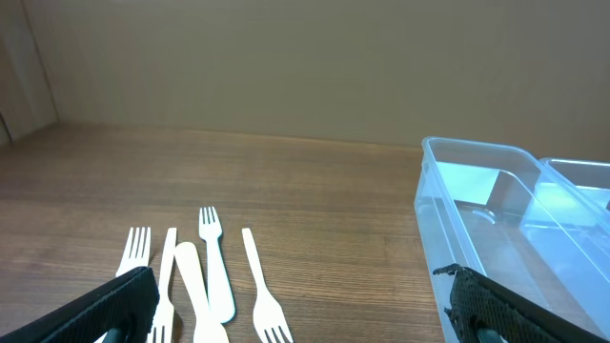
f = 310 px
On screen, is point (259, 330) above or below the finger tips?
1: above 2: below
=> 2
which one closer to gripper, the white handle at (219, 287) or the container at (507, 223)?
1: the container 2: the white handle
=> 2
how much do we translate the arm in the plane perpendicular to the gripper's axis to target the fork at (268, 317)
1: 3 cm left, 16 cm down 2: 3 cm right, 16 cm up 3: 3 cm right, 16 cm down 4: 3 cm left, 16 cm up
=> 1
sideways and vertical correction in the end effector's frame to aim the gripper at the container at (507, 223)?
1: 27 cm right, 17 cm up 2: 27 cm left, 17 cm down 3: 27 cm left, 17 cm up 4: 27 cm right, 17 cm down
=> 4
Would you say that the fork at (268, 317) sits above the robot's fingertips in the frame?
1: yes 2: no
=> 2
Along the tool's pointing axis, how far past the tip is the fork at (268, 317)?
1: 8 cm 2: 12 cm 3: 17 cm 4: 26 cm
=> 2
